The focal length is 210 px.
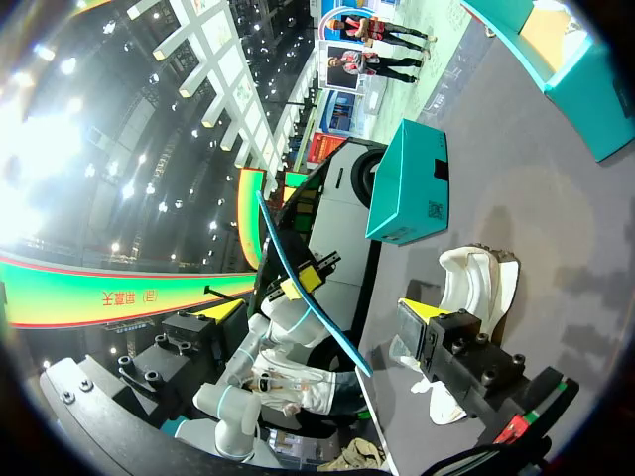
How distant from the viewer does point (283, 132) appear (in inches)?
286.00

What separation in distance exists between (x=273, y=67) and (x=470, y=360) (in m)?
9.172

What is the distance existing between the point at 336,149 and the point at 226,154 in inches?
203.06

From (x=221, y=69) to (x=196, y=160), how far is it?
3065 millimetres

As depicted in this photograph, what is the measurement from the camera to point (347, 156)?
300.0cm

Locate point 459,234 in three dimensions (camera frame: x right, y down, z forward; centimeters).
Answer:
(29.8, 1.3, 38.6)

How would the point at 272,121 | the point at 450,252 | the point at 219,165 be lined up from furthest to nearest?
1. the point at 272,121
2. the point at 219,165
3. the point at 450,252

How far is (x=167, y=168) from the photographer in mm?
4533

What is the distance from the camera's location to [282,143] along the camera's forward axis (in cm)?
729.8

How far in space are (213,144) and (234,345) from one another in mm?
7354

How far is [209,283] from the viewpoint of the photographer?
6393 mm

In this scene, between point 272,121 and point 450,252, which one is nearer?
point 450,252

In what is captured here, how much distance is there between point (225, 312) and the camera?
84 mm

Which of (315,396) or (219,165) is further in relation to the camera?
(219,165)

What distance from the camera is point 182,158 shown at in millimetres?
4925

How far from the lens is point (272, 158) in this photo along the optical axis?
723.7cm

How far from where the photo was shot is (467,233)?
1.168 ft

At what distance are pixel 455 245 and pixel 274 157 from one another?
7.616 metres

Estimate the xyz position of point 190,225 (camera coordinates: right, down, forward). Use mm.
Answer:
(-4131, -89, 5720)

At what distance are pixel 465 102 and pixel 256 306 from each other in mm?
2957

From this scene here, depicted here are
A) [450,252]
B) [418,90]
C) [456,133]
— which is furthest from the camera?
[418,90]

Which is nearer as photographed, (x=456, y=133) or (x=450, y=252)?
(x=450, y=252)

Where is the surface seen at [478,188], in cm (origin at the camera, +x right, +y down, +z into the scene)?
(31.5, -8.0, 33.3)
